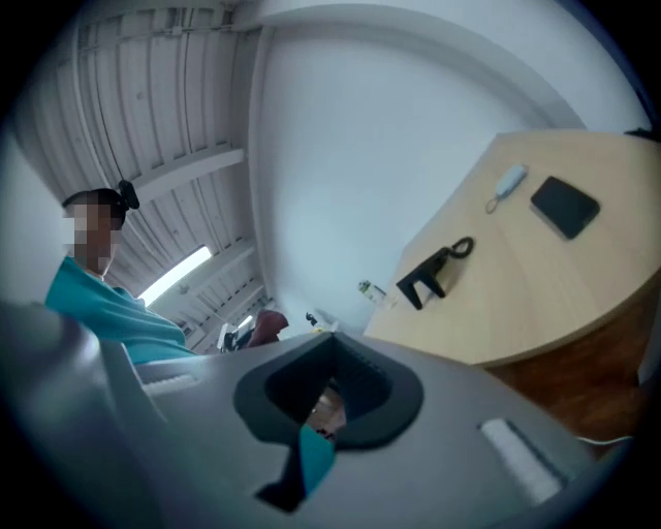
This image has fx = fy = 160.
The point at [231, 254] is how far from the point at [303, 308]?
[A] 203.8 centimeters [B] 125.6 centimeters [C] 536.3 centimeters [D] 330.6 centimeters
A
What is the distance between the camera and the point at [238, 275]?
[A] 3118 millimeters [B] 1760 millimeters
A
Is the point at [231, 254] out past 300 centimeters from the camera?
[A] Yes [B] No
B
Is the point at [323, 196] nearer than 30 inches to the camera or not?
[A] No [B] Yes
A
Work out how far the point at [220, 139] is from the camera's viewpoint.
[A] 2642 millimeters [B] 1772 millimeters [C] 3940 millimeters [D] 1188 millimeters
D
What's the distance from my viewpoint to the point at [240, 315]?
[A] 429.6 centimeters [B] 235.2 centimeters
A
